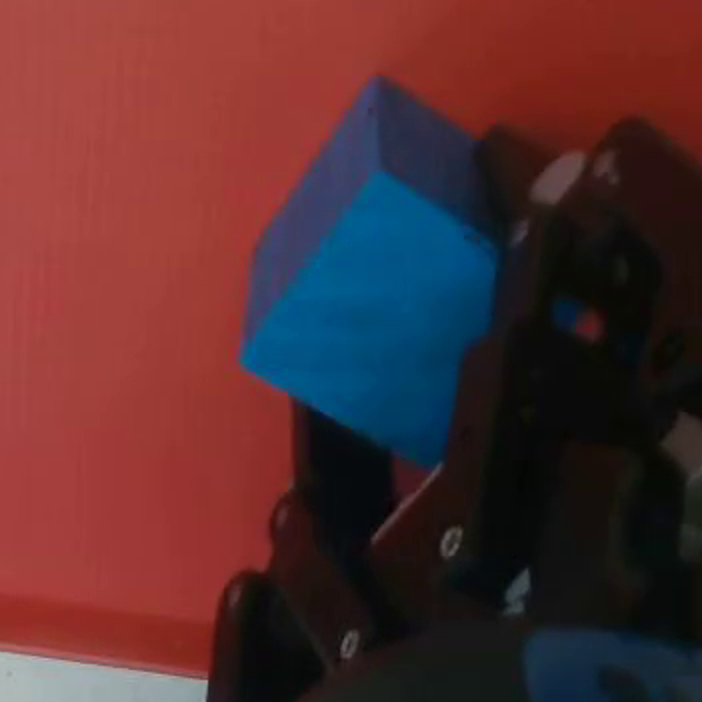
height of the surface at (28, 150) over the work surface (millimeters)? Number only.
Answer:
0
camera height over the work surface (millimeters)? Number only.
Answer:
255
